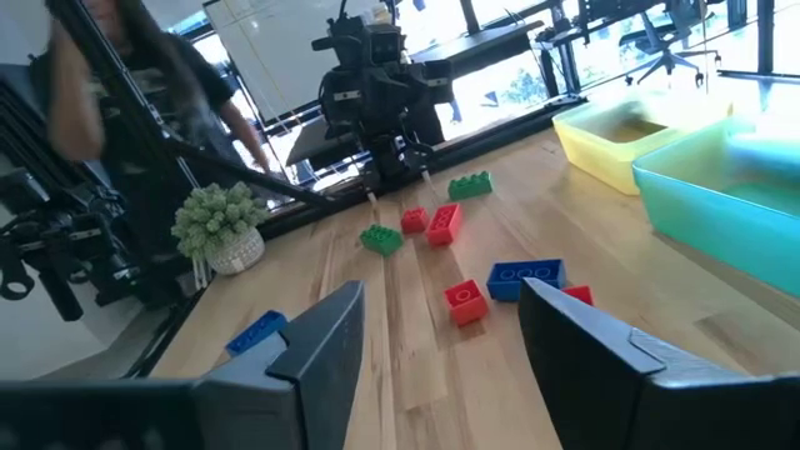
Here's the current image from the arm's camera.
Turned upside down, would this picture show the blue brick at <545, 269> on the gripper's left? Return JSON.

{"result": "yes"}

Approaching the green block at <381, 239> to sweep it apart from the blue brick at <545, 269>: come at it from the right or left, in camera terms? Return JSON.

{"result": "right"}

If the camera's far clipping plane were pulled steadily inward, which of the red block at <468, 306> or the green block at <381, 239> would get clipped first? Return JSON.

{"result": "the green block"}

